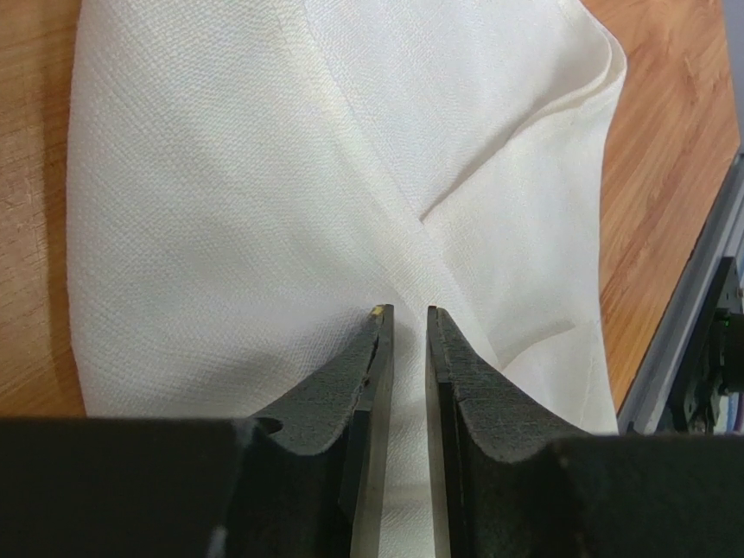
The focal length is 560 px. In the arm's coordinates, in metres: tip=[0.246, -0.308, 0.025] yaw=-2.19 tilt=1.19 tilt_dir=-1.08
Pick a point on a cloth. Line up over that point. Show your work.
Cloth: at (409, 311)
Where the gripper would land: (366, 322)
Error right in the picture ~ 0.017 m
Error up in the picture ~ 0.004 m
Picture right, in the arm's axes = (cos(yaw), sin(yaw)) = (cos(-2.19), sin(-2.19)) = (-0.580, -0.814)
Picture up, in the arm's axes = (-sin(yaw), cos(yaw)) = (0.814, -0.580)
Move = error right * picture right + error up * picture up = 0.017 * (-0.580, -0.814) + 0.004 * (0.814, -0.580) = (-0.007, -0.016) m
Target = tip + move = (0.246, -0.308) + (-0.007, -0.016) = (0.239, -0.324) m
Distance to move = sqrt((-0.007)**2 + (-0.016)**2) = 0.017 m
Lined up to begin with (within 0.02 m)? 0.017 < 0.02, so yes
